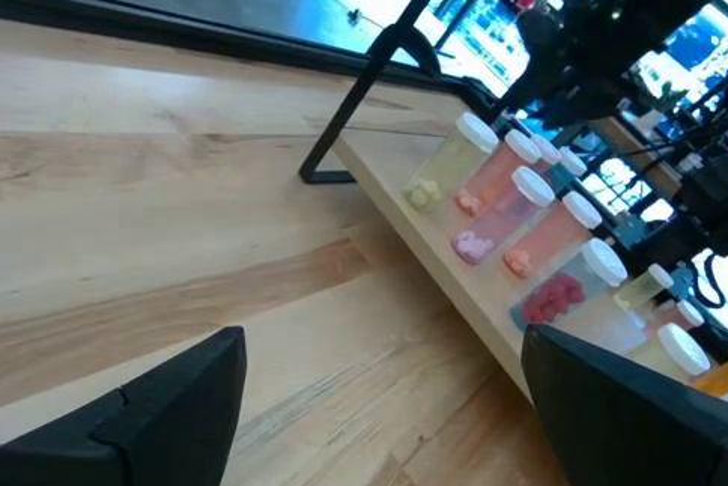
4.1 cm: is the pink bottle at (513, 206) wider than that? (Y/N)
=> N.
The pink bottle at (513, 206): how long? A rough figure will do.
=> Around 6 cm.
